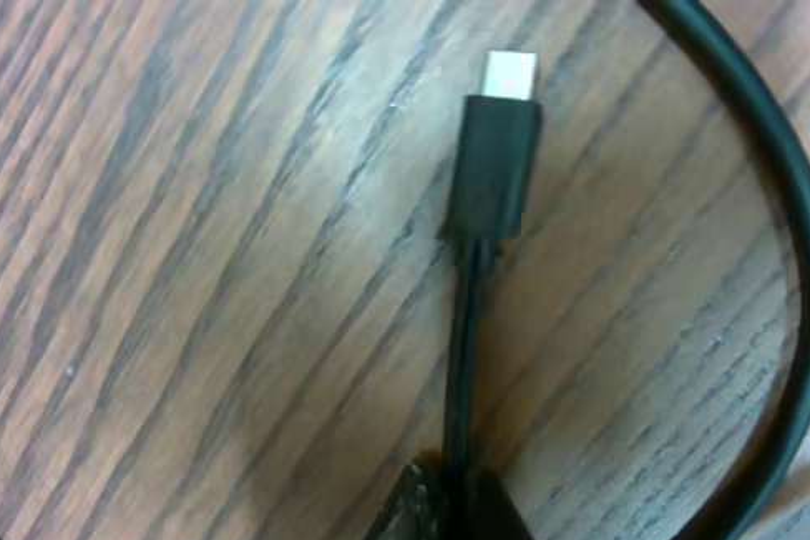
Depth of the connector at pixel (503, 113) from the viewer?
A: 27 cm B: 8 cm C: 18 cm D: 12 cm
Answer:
B
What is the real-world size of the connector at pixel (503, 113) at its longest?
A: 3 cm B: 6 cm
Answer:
A
